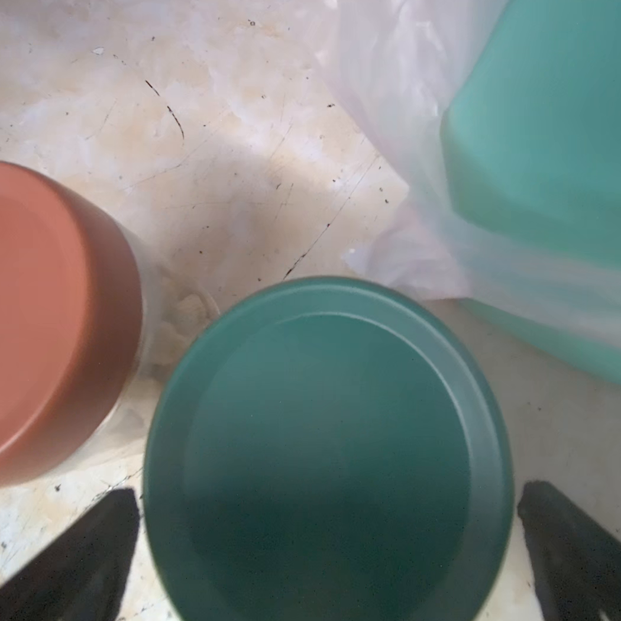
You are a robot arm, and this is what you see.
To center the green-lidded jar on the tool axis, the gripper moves 0 mm to the left and 19 mm up.
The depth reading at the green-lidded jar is 87 mm.
